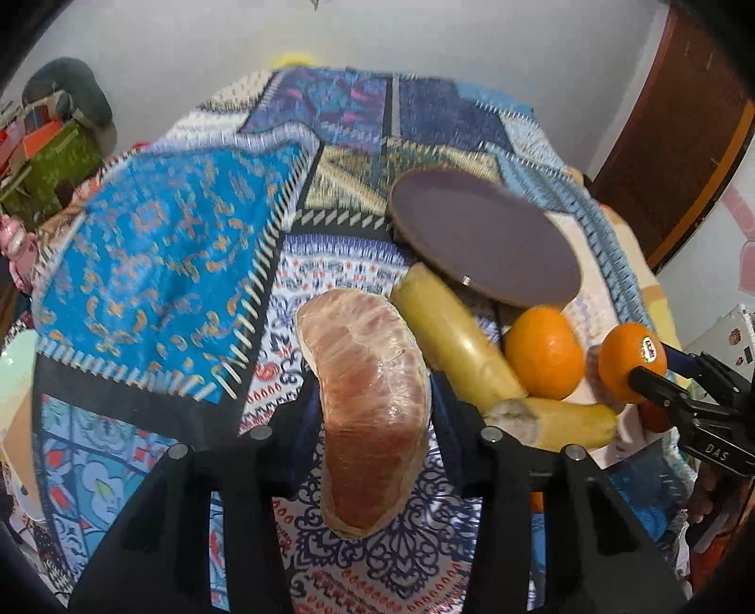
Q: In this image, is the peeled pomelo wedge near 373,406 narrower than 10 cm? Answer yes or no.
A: Yes
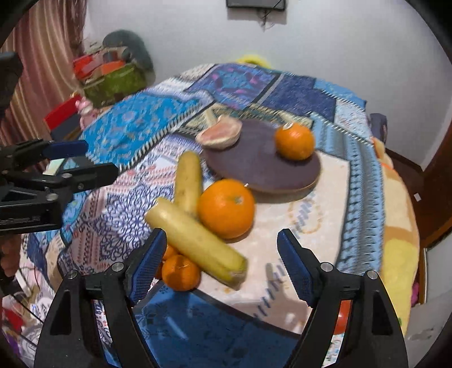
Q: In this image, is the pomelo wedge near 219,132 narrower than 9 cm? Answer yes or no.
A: Yes
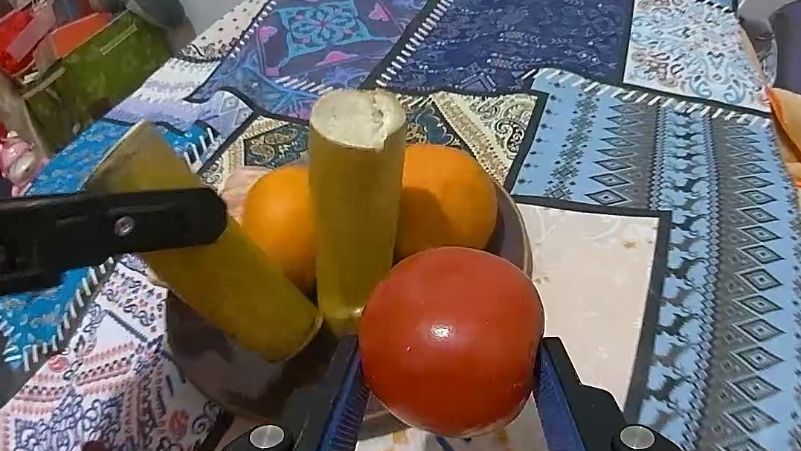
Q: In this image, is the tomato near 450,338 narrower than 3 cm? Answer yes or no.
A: No
